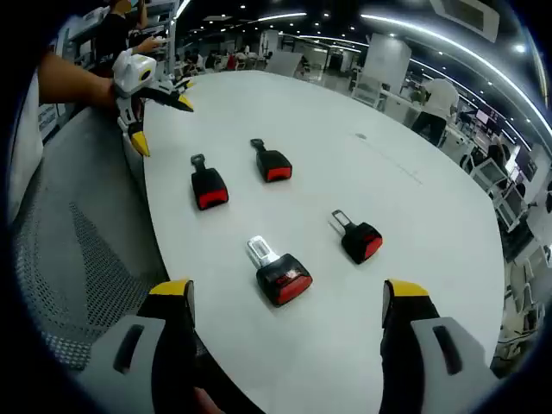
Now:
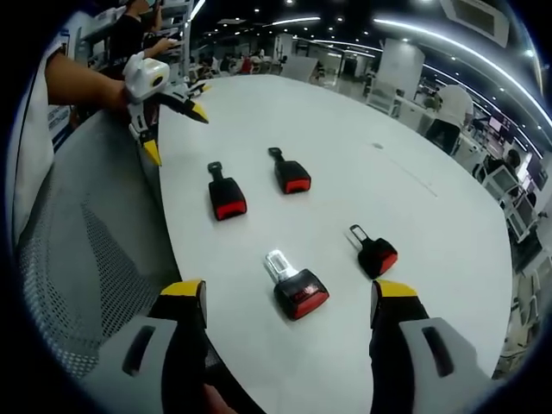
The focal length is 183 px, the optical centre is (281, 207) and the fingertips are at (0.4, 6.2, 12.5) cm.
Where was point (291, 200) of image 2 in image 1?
[273, 188]
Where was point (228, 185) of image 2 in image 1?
[211, 175]
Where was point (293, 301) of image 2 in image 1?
[276, 286]
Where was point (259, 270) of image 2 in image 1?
[241, 257]
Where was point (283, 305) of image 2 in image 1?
[266, 291]
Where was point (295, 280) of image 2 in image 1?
[277, 265]
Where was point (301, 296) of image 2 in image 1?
[283, 280]
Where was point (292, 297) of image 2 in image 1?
[274, 281]
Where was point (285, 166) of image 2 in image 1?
[266, 156]
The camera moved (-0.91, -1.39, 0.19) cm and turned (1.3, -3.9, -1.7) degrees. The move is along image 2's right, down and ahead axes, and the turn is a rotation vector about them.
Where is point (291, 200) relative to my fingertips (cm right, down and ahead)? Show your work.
Same point in image 1: (273, 188)
Lens distortion: small
Corrected for the turn = (273, 188) rotated by (-1.3, 3.9, 1.7) degrees = (286, 192)
Parallax in y = 192 - 200 = -8 px, too small to triangulate
Depth by eye ≈ 32.5 cm
Right of the camera = (x - centre x) · depth / focal length = (291 - 281) · 32.5 / 183 = 1.8 cm
Down from the camera = (y - centre y) · depth / focal length = (200 - 207) · 32.5 / 183 = -1.2 cm
From the fingertips = (right, down, depth) - fingertips = (1.8, -1.2, 32.5) - (0.4, 6.2, 12.5) = (1.4, -7.4, 20.0) cm
Between the fingers? no
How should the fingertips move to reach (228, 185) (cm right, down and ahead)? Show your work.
Same point in image 1: (211, 175)
Lens distortion: small
Corrected for the turn = (211, 175) rotated by (-1.3, 3.9, 1.7) degrees = (226, 178)
Parallax in y = 178 - 185 = -7 px, too small to triangulate
Depth by eye ≈ 28.9 cm
Right of the camera ≈ -8.5 cm
Down from the camera ≈ -3.6 cm
From the fingertips = (right, down, depth) - fingertips = (-8.5, -3.6, 28.9) - (0.4, 6.2, 12.5) = (-8.9, -9.8, 16.4) cm
Between the fingers? no
